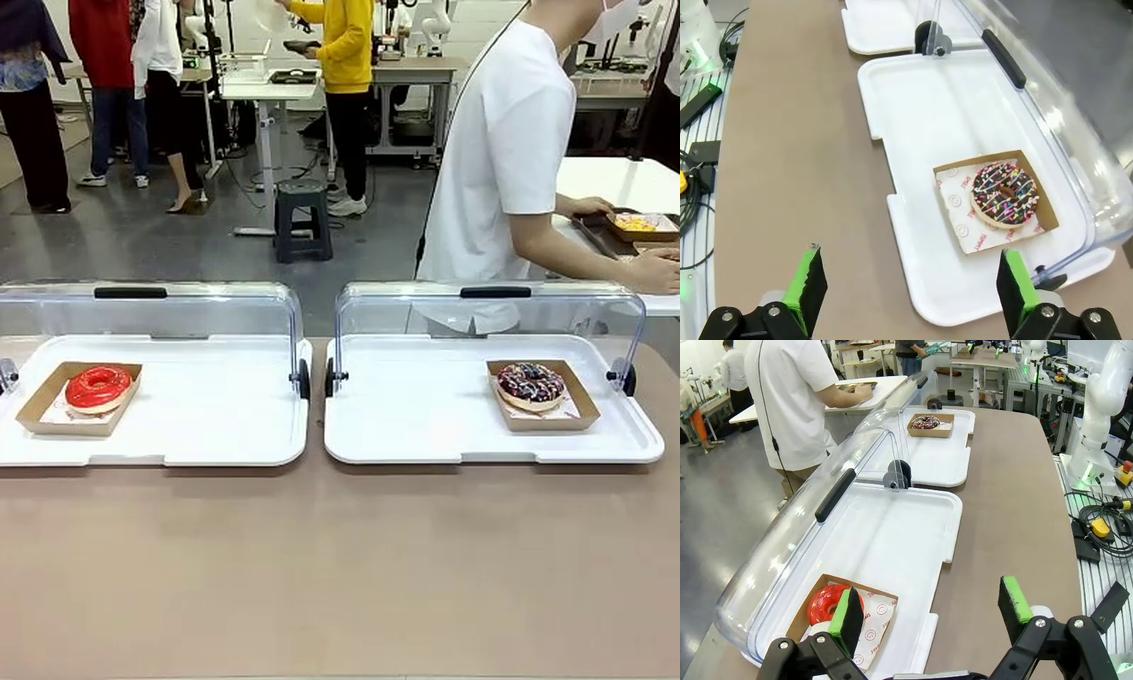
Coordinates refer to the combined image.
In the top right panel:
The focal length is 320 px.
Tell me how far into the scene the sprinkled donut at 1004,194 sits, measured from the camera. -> 0.414 m
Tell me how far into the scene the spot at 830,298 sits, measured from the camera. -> 0.367 m
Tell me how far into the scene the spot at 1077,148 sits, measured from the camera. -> 0.269 m
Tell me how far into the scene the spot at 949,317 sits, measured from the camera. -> 0.338 m
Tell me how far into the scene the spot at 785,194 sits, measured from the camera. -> 0.440 m
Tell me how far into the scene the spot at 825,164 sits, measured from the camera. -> 0.470 m
